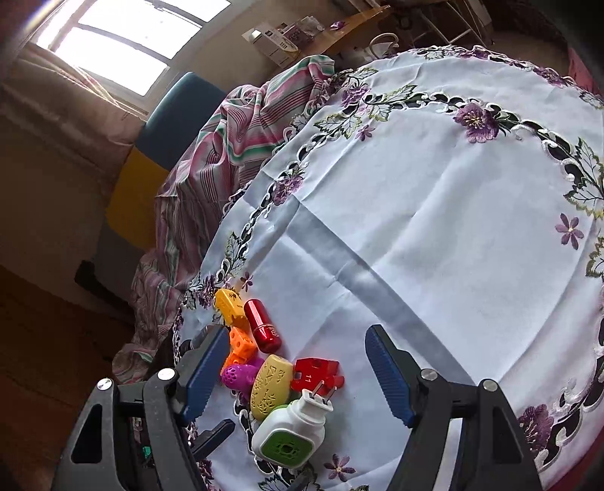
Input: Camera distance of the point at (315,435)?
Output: Depth: 14.5 cm.
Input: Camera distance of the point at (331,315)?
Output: Depth: 21.2 cm.
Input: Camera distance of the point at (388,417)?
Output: Depth: 13.5 cm.
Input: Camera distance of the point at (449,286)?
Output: Depth: 14.2 cm.
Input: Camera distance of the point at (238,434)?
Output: Depth: 22.9 cm.
